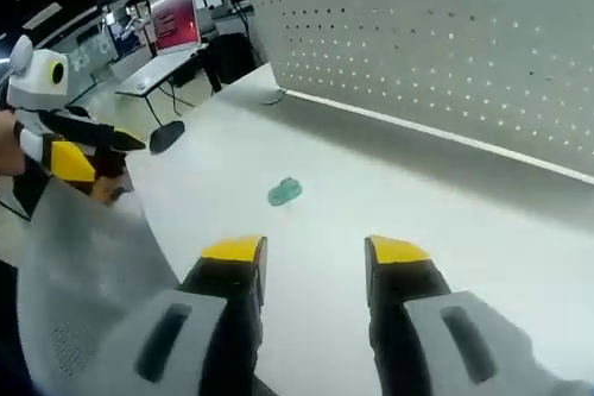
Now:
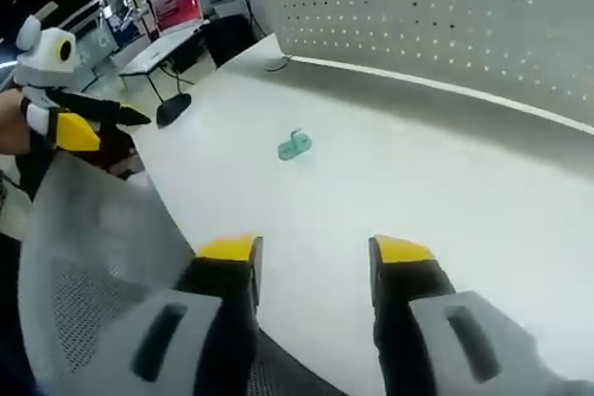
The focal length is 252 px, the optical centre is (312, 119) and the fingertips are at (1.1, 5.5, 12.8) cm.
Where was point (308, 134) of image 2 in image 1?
[298, 180]
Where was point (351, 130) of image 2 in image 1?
[341, 177]
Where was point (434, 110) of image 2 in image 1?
[426, 157]
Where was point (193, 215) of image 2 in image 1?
[181, 248]
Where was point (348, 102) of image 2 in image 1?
[341, 146]
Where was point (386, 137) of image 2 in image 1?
[377, 182]
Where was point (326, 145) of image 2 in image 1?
[316, 189]
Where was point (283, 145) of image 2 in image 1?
[273, 191]
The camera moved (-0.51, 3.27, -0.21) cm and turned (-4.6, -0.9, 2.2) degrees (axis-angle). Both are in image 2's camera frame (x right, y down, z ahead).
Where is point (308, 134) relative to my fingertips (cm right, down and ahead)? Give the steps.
In image 1: (298, 180)
Lens distortion: too large to triangulate
Estimated depth ≈ 34.4 cm
Right of the camera = (x - centre x) · depth / focal length = (308 - 312) · 34.4 / 252 = -0.5 cm
Down from the camera = (y - centre y) · depth / focal length = (134 - 119) · 34.4 / 252 = 2.0 cm
Offset = (right, down, depth) - fingertips = (-0.5, 2.0, 34.4) - (1.1, 5.5, 12.8) = (-1.6, -3.5, 21.6) cm
If I closed now, would that point be between the fingertips? no
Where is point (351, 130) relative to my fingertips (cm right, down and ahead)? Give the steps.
In image 1: (341, 177)
Lens distortion: small
Corrected for the turn = (341, 177) rotated by (4.6, 0.9, -2.2) degrees = (346, 155)
Disparity in y = 155 - 130 = 25 px
Pixels from centre = 155 - 119 = 36 px
Depth = (focal length · move down - pixels from centre · move ahead) / disparity = (252 · 3.27 - 36 · (-0.21)) / 25 = (824.04 - (-7.56)) / 25 = 831.6 / 25 = 33.3 cm
Right of the camera = (x - centre x) · depth / focal length = (351 - 312) · 33.3 / 252 = 5.2 cm
Down from the camera = (y - centre y) · depth / focal length = (130 - 119) · 33.3 / 252 = 1.5 cm
Offset = (right, down, depth) - fingertips = (5.2, 1.5, 33.3) - (1.1, 5.5, 12.8) = (4.1, -4.0, 20.5) cm
If I closed now, would that point be between the fingertips? no
